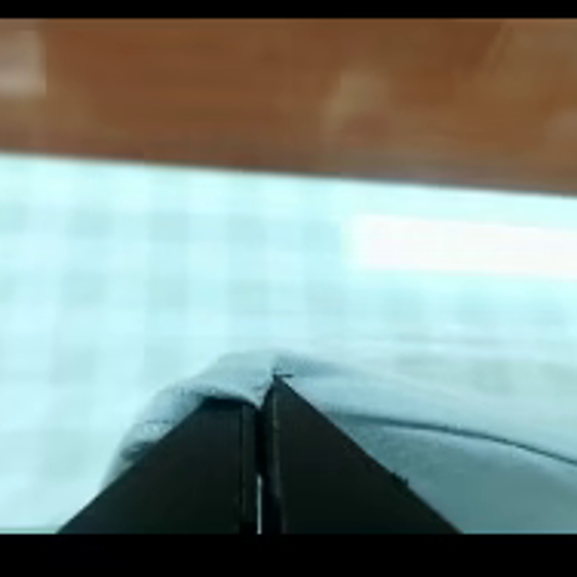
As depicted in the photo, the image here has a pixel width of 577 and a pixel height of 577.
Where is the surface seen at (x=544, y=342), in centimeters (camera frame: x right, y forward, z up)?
(25.4, 73.9, -5.3)

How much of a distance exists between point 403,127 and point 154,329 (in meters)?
0.318

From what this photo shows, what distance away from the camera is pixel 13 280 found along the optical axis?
65.2 centimetres

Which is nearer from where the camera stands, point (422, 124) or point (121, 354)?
point (121, 354)

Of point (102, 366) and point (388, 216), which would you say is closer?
point (102, 366)

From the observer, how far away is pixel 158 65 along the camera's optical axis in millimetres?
653

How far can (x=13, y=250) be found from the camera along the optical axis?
66.9 cm

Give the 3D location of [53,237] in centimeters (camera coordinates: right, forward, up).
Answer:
(-21.9, 68.4, 4.7)

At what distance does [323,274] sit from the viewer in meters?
0.725

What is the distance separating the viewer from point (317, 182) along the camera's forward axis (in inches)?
30.91

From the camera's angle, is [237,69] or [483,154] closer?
[237,69]

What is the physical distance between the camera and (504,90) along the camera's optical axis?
70.4 cm

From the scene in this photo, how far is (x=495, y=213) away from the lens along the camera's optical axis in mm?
815

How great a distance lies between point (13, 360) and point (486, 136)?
1.660 ft

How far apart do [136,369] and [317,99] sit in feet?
0.992

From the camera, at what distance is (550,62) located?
0.678 m

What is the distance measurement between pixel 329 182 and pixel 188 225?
16.5 centimetres

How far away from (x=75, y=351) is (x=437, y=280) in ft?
1.183

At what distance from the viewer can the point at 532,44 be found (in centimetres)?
65.5

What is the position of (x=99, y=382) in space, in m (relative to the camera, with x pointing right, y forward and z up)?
(-0.159, 0.617, -0.079)

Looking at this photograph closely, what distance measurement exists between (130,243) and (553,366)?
42.6 cm
